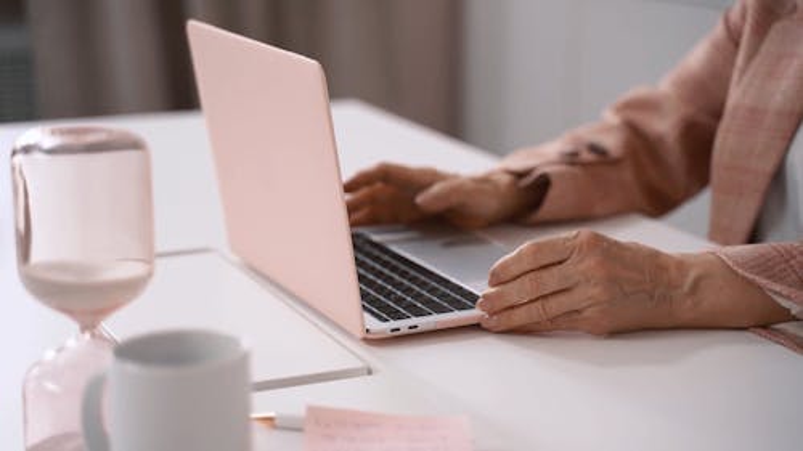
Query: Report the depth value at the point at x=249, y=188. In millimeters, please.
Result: It's about 1660 mm away.
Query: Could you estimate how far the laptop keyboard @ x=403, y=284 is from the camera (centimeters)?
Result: 163 cm from the camera.
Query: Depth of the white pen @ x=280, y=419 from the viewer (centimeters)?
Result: 139 cm, roughly.
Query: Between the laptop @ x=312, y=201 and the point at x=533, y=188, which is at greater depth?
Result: The point at x=533, y=188.
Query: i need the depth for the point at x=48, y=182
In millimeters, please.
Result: Approximately 1305 mm.
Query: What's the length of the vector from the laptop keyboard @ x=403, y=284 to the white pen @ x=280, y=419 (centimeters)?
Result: It comes to 27 cm.
